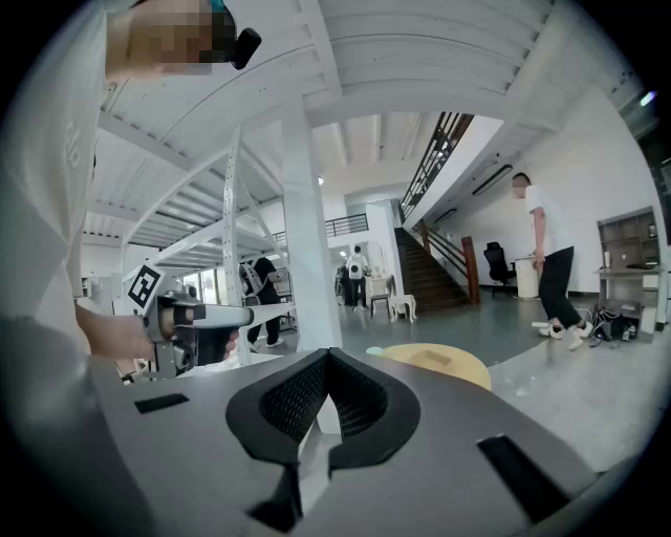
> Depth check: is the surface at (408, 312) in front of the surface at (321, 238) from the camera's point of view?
no
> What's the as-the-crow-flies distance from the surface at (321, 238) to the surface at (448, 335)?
The direct distance between the surface at (321, 238) and the surface at (448, 335) works out to 189 centimeters.
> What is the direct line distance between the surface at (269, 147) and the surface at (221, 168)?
distance from the surface at (269, 147) to the surface at (221, 168) is roughly 499 centimeters
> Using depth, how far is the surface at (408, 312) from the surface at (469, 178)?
From the surface at (408, 312) to the surface at (469, 178) it is 314 centimeters.
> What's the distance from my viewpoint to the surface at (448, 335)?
The surface at (448, 335) sits 158 centimeters from the camera.
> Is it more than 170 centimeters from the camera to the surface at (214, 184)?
no
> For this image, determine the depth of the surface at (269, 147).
In camera coordinates, the surface at (269, 147) has a depth of 420 centimeters.
